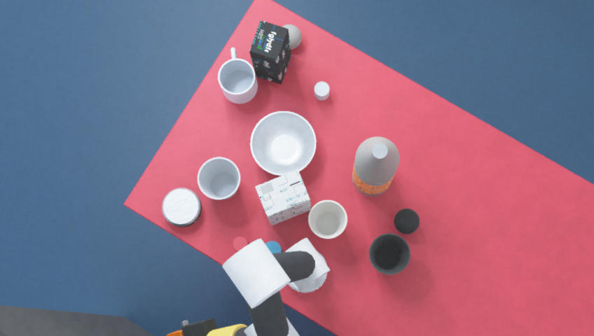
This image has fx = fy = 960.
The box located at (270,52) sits 1.99 m from the camera.
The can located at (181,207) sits 2.11 m from the camera.
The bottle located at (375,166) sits 1.87 m from the camera.
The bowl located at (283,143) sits 2.16 m from the camera.
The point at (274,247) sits 2.09 m from the camera.
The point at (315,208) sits 2.06 m from the camera.
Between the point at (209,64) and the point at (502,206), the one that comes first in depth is the point at (502,206).
